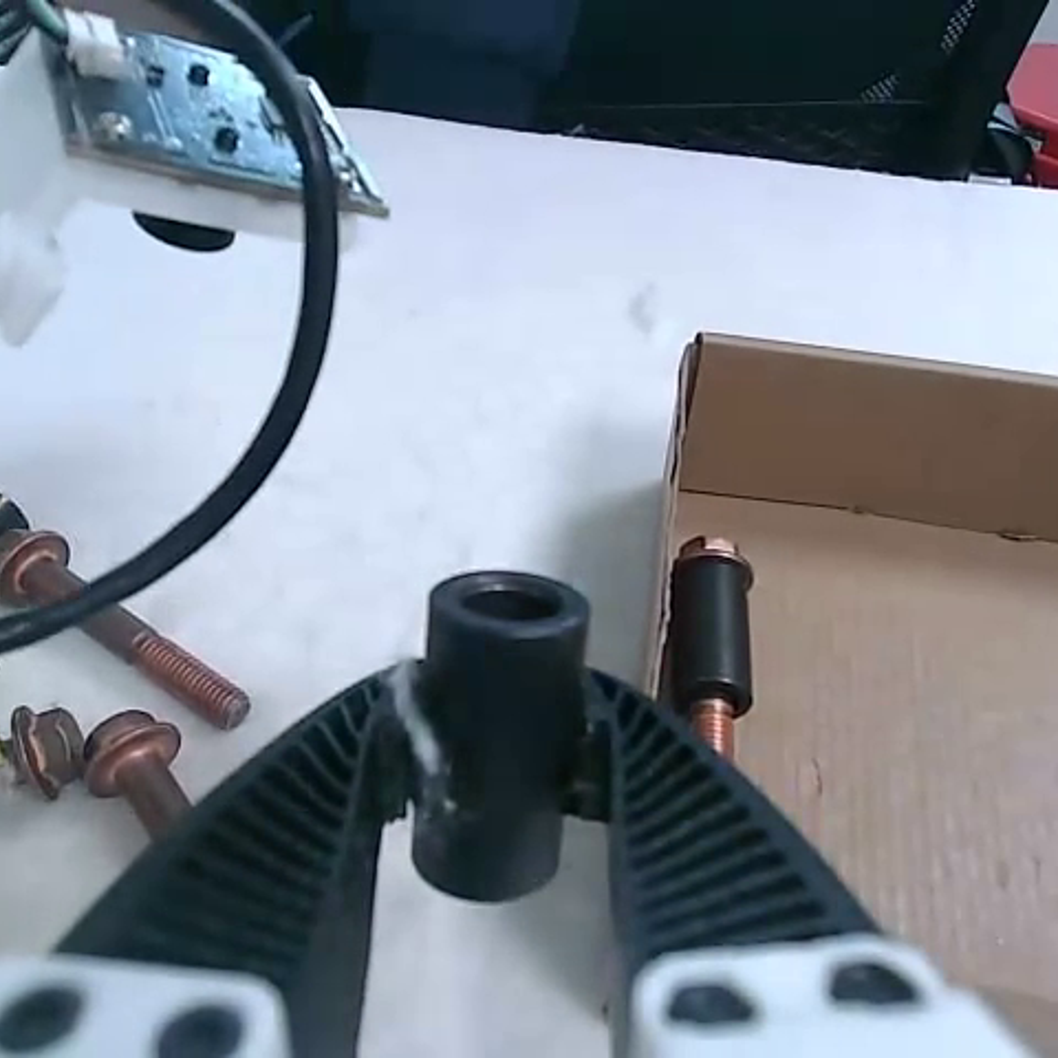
The real-world width of the sleeve is close to 22mm.
The longest visible dimension of the sleeve is 42mm.
The image puts the sleeve at a depth of 116mm.
